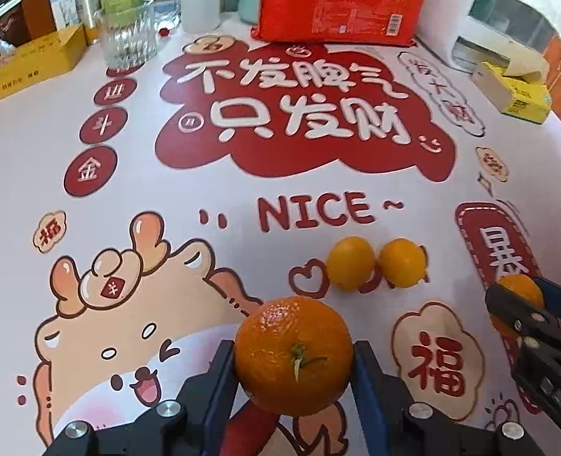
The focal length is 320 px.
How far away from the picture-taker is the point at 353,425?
16.3 cm

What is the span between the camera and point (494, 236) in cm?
25.9

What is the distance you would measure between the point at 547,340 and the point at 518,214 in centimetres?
24.5

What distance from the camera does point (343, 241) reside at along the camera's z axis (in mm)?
205

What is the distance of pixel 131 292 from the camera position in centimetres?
19.5

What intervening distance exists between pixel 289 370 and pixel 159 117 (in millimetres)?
286

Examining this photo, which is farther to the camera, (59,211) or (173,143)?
(173,143)

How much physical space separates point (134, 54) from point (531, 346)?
490 mm

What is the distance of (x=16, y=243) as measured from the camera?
20.4 centimetres

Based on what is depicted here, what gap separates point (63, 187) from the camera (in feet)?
0.785

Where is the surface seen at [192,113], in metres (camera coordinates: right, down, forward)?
(-0.089, -0.118, 0.301)

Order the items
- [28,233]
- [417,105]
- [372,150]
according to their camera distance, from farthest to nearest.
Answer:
[417,105], [372,150], [28,233]

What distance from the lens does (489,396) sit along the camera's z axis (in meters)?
0.175

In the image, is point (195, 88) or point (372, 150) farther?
point (195, 88)

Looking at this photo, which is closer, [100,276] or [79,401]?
[79,401]

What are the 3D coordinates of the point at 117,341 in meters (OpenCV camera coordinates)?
(-0.106, 0.070, 0.176)

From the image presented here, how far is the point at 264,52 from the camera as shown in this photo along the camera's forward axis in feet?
1.281

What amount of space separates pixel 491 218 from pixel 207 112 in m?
0.304

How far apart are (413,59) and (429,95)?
11.9 centimetres

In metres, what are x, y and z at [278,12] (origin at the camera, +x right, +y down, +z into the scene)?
(-0.004, -0.298, 0.364)

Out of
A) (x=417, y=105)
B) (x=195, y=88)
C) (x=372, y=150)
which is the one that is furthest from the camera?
(x=417, y=105)

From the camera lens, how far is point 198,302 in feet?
0.648

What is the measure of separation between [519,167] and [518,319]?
1.037 feet
